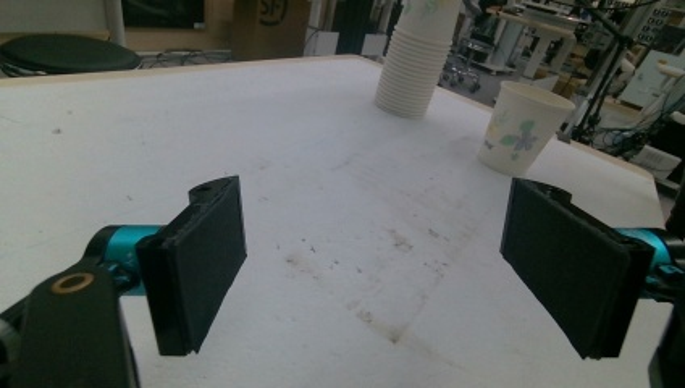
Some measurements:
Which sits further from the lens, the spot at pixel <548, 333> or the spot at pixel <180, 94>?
the spot at pixel <180, 94>
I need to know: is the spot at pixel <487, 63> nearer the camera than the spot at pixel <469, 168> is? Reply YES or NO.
NO
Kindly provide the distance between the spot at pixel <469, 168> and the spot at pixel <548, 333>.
0.20 m
